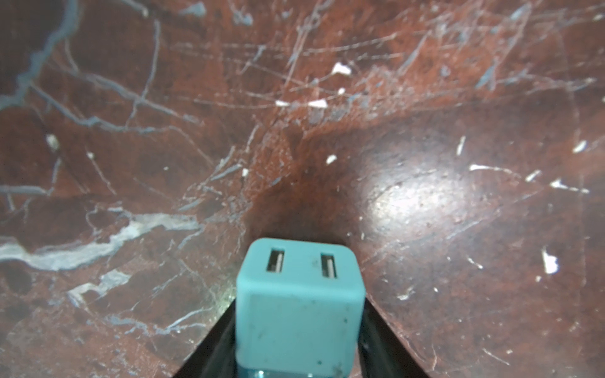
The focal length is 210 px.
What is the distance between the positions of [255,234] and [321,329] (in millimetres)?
39

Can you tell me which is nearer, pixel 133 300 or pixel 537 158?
pixel 537 158

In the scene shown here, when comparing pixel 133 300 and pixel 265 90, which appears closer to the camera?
pixel 265 90

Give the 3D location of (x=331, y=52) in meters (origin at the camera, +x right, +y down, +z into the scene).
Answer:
(0.009, -0.037, 0.062)

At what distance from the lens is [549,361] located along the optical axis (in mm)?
104

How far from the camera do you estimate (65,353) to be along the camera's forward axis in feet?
0.382

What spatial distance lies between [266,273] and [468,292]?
0.289 ft

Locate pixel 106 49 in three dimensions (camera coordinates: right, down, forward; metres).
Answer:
(-0.059, -0.039, 0.064)

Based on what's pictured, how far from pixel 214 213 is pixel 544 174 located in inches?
4.64

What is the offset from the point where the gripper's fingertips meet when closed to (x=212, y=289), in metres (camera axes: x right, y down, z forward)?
(-0.040, -0.008, 0.002)

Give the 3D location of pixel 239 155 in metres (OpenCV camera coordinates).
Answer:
(-0.022, -0.011, 0.074)

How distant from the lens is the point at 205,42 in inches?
2.47

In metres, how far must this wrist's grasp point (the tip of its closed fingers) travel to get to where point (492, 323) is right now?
0.089

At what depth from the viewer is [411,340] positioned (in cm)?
10.2

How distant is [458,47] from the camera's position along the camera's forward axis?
61 mm

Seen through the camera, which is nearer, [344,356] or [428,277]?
[344,356]

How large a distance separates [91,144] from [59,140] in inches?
0.45

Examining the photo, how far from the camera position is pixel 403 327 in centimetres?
10.0

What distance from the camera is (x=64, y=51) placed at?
0.065m

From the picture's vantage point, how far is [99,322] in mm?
107

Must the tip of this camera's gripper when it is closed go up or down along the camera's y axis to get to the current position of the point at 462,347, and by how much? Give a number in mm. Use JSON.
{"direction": "down", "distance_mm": 22}

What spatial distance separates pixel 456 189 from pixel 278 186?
0.064 m

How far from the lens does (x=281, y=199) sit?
79 millimetres

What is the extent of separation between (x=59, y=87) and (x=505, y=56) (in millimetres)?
137

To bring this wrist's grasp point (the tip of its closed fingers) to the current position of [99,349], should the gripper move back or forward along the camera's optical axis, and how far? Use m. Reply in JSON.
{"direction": "forward", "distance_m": 0.020}
